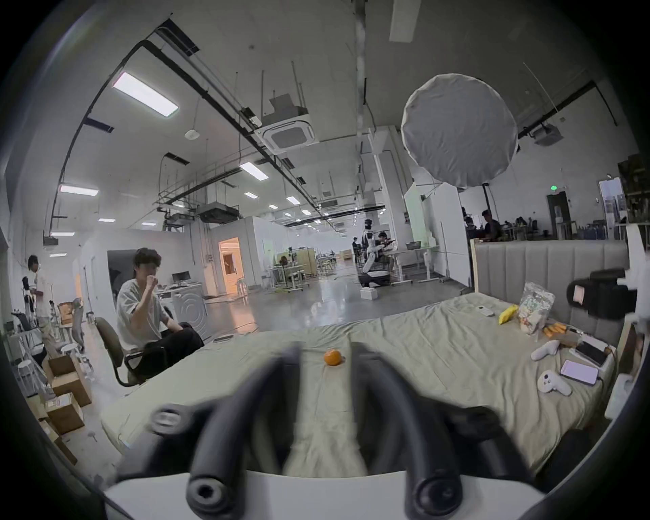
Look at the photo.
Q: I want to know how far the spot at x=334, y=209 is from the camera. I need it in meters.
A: 7.56 m or so.
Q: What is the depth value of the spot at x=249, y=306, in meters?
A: That's 4.59 m.
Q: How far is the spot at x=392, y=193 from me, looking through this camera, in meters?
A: 5.74 m, roughly.
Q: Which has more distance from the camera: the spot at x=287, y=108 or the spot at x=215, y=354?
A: It's the spot at x=287, y=108.
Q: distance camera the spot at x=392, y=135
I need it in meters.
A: Around 5.42 m.
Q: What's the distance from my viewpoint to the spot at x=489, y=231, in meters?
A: It's about 3.15 m away.
